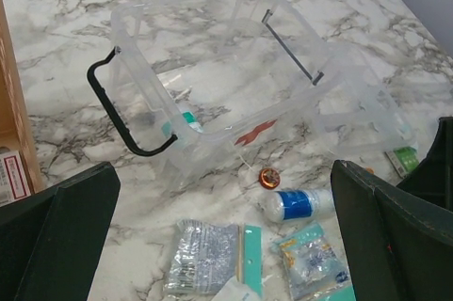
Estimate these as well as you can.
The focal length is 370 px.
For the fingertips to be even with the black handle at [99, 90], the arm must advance 0.158 m.
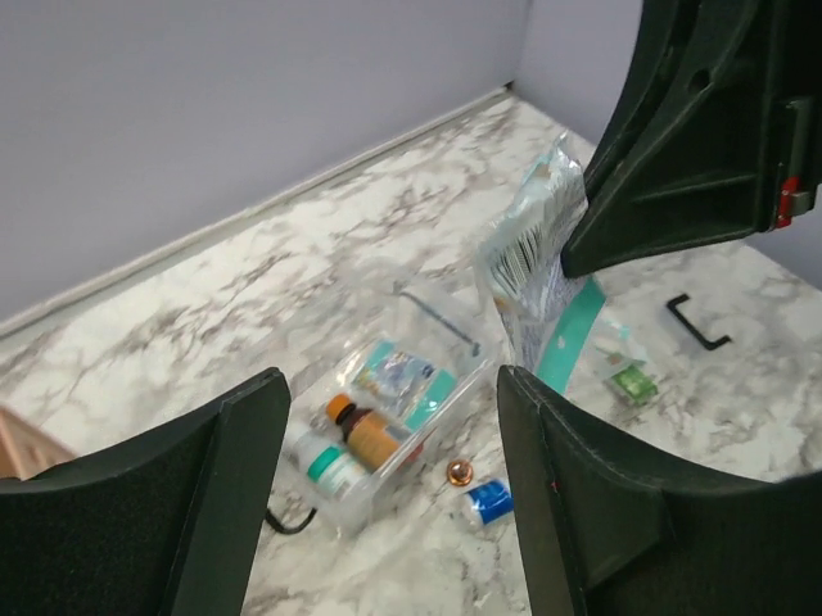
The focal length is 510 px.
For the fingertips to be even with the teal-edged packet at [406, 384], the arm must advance 0.199 m.
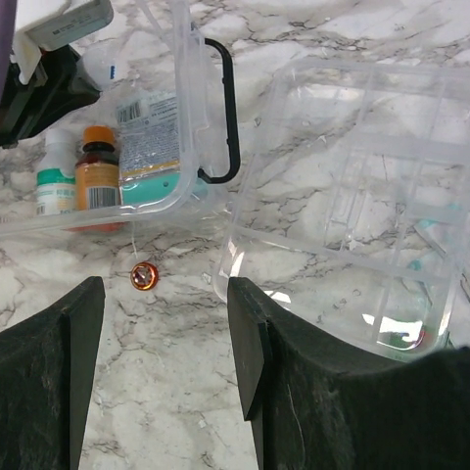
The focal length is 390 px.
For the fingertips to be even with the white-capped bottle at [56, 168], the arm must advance 0.201 m.
